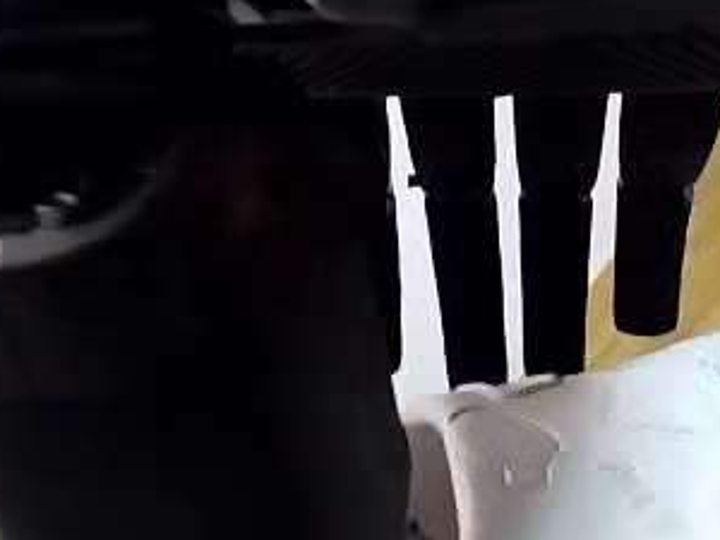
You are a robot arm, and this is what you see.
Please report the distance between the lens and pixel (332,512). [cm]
6.7
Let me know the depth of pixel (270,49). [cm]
5.9
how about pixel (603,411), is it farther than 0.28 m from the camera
no
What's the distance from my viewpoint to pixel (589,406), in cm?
12.0
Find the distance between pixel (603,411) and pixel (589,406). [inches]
0.1
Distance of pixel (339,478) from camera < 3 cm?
no
